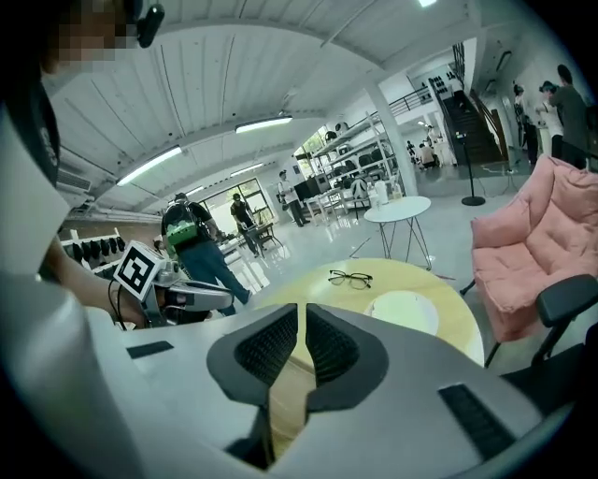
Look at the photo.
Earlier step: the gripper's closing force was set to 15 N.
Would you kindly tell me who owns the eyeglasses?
Sorry, the photo can't show that.
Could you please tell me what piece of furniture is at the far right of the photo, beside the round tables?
A pink cushioned armchair.
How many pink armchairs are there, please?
Just one.
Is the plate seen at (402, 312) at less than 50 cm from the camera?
Yes
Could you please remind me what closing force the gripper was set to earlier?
The gripper's closing force was set to 15 N.
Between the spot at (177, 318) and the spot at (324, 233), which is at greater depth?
The spot at (324, 233)
